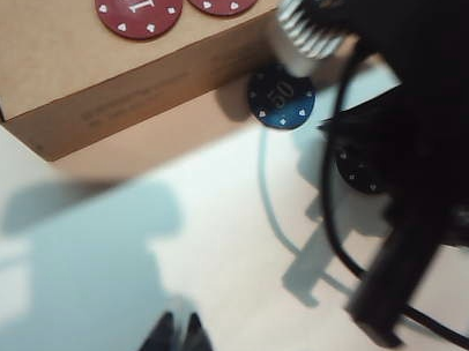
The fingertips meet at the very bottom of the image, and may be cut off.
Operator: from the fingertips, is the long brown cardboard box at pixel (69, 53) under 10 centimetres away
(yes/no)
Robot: no
